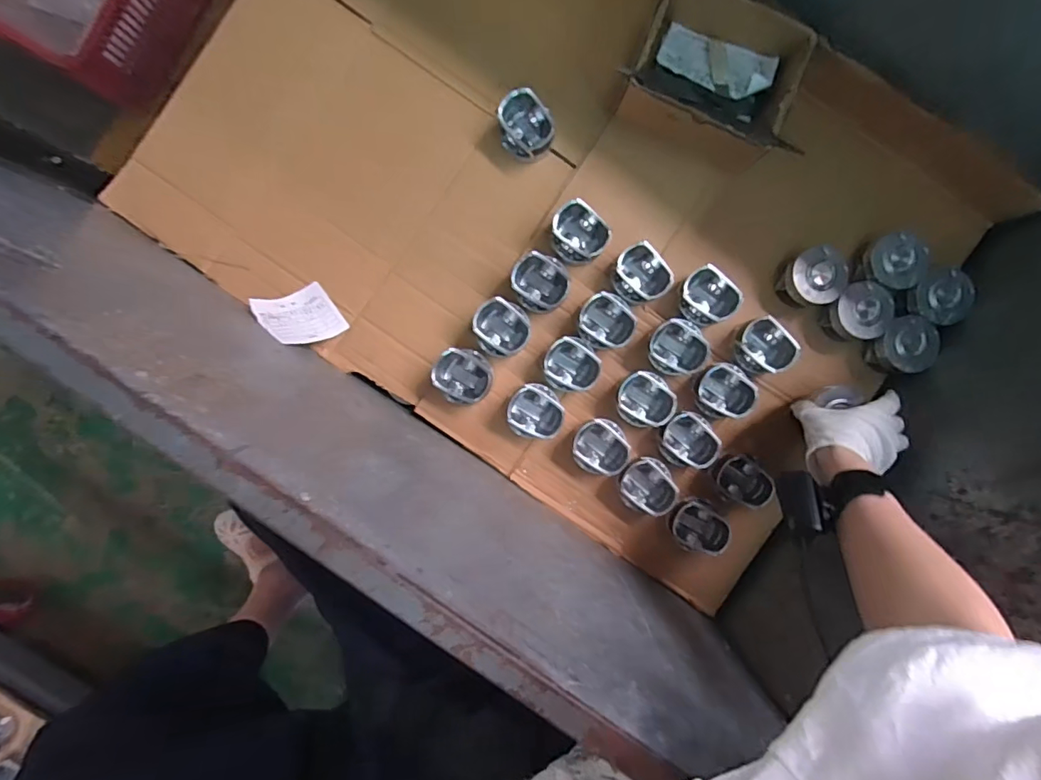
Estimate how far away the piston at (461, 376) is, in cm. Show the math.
Endpoints: (429, 376), (493, 376)
Actual size ≈ 8.5 cm
Apparent size = 493 − 429 = 64 px
Focal length ≈ 500 px
Depth = focal length × actual size ÷ apparent size = 500 × 8.5 ÷ 64 = 66.4 cm
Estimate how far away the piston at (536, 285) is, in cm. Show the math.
Endpoints: (539, 252), (539, 313)
Actual size ≈ 8.3 cm
Apparent size = 313 − 252 = 61 px
Depth = focal length × actual size ÷ apparent size = 500 × 8.3 ÷ 61 = 68.0 cm
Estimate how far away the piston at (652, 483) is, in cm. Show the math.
Endpoints: (618, 489), (678, 489)
Actual size ≈ 8.2 cm
Apparent size = 678 − 618 = 60 px
Depth = focal length × actual size ÷ apparent size = 500 × 8.2 ÷ 60 = 68.3 cm
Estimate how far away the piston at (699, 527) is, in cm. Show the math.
Endpoints: (675, 507), (723, 551)
Actual size ≈ 8.9 cm
Apparent size = √((723 − 675)² + (551 − 507)²) = 65 px
Depth = focal length × actual size ÷ apparent size = 500 × 8.9 ÷ 65 = 68.5 cm
